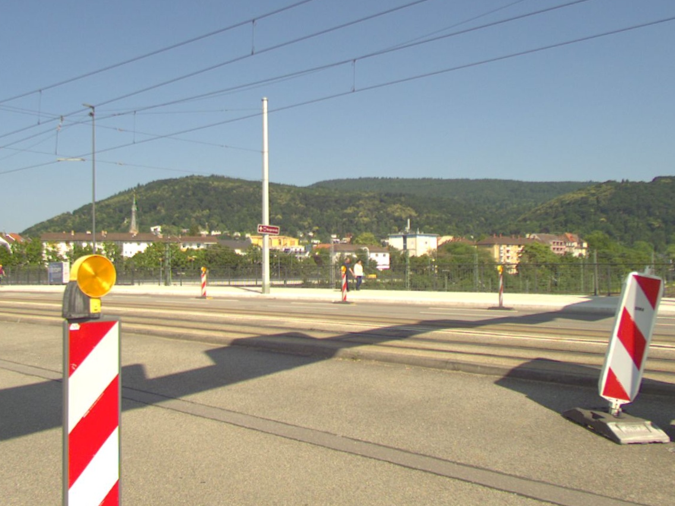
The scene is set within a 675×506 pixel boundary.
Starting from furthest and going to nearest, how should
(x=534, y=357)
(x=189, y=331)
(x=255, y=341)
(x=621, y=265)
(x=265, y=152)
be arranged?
(x=265, y=152) → (x=621, y=265) → (x=189, y=331) → (x=255, y=341) → (x=534, y=357)

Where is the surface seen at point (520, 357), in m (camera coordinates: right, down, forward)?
(2.28, 1.28, 7.79)

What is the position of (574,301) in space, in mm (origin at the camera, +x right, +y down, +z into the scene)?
(8756, 1753, 23256)

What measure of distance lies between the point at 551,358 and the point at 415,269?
2236 cm

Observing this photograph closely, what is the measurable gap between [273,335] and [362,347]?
7.10 feet

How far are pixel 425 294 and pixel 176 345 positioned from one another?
20307mm

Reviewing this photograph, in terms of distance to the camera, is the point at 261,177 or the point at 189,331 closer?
the point at 189,331

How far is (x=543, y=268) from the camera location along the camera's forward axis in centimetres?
2660

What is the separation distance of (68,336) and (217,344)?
344cm

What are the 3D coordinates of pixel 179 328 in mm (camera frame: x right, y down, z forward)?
(-3039, 1409, 11110)

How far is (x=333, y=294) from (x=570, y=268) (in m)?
10.6

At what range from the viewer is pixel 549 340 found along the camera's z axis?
9428 millimetres

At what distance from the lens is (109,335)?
1071cm

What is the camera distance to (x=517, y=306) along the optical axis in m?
22.1

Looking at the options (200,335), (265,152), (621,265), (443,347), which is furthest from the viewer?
(265,152)

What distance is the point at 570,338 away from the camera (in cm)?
964

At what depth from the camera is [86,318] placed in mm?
13426

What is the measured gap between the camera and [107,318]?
13534 millimetres

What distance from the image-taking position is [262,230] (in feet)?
97.1

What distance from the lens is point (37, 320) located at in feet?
42.5

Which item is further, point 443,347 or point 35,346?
point 35,346

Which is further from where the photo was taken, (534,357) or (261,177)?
(261,177)

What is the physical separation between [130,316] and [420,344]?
7981mm
